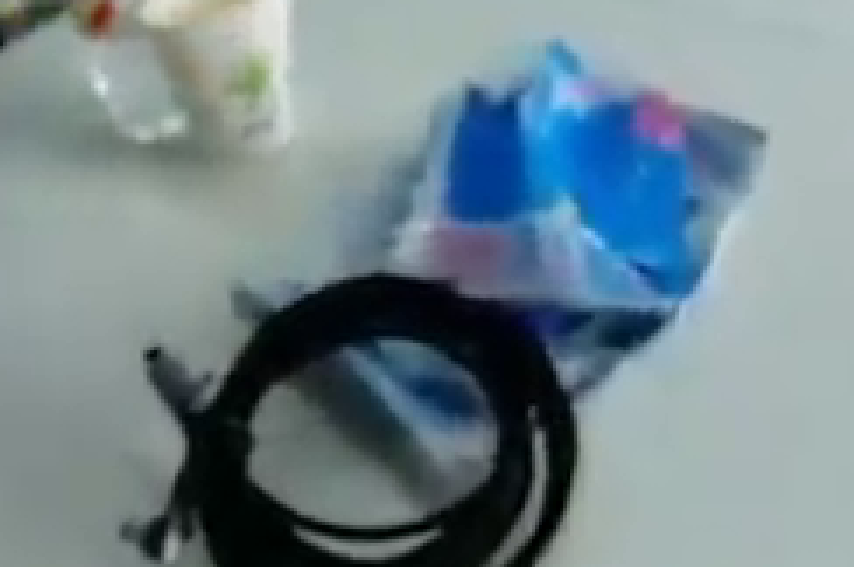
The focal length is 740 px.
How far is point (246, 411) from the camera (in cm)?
20.6
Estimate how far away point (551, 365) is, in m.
0.21
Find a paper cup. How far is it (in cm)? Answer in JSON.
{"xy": [222, 26], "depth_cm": 30.7}
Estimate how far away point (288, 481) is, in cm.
21.9
